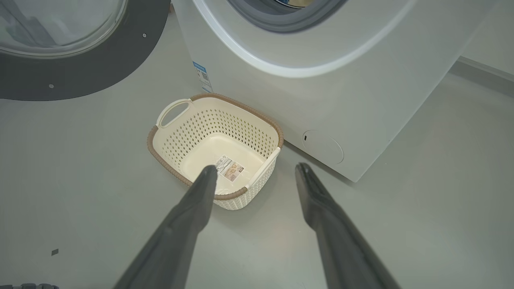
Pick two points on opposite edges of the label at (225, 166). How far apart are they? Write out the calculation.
Physical span ~ 7.6 cm
Endpoints: (217, 161), (239, 175)
Span in the image = sqrt((239 - 217)**2 + (175 - 161)**2) = 26 px
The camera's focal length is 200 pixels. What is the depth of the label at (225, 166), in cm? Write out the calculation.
Distance from the camera = focal length * physical span / span in the image = 200 * 7.6 / 26 = 58.5 cm
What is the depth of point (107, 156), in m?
0.62
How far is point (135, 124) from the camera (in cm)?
69.2
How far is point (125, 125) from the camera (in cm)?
69.4
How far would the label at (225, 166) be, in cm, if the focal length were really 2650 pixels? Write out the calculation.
Distance from the camera = focal length * physical span / span in the image = 2650 * 7.6 / 26 = 774.6 cm
